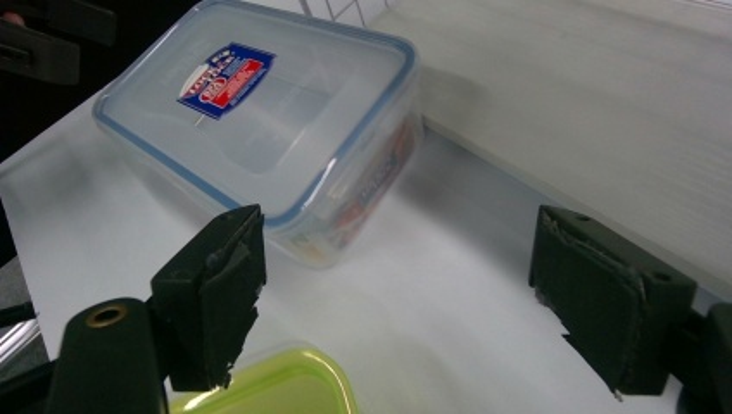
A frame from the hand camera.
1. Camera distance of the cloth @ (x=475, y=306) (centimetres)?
Not in view
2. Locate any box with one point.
(x=259, y=112)
